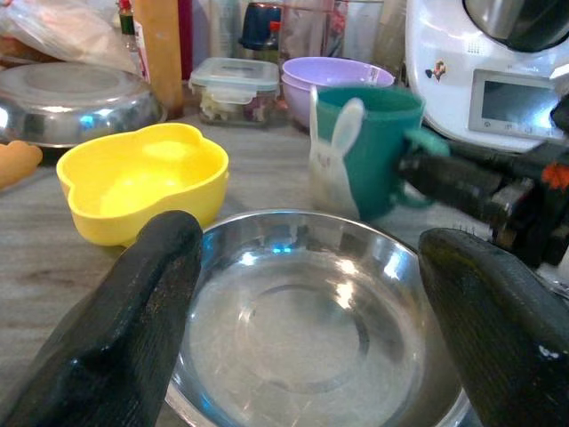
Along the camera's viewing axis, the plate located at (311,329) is 20.4 cm out.
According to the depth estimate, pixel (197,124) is 47.4 cm from the camera.
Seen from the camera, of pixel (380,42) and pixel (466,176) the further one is pixel (380,42).
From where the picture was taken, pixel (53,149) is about 34.0 cm away.
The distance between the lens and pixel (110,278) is 6.7 cm.
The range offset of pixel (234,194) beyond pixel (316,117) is 7.5 cm.
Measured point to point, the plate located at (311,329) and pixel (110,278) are 15.5 cm apart.
